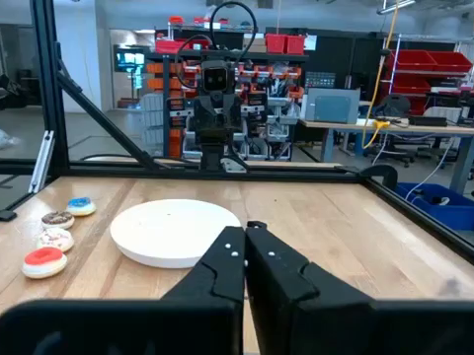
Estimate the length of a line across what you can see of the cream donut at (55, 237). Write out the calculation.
Real span ≈ 5.2 cm
Edge pixels: (37, 236), (73, 242)
Apparent span = √((73 - 37)² + (242 - 236)²) = 36 px
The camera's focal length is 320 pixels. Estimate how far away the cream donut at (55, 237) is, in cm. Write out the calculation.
Depth = focal length × real span / apparent span = 320 × 5.2 / 36 = 46.2 cm
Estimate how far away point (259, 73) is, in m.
2.262
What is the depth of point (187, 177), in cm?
76.4
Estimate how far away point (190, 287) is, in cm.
6.3
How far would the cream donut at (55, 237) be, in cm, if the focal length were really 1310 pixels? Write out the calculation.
Depth = focal length × real span / apparent span = 1310 × 5.2 / 36 = 189.2 cm
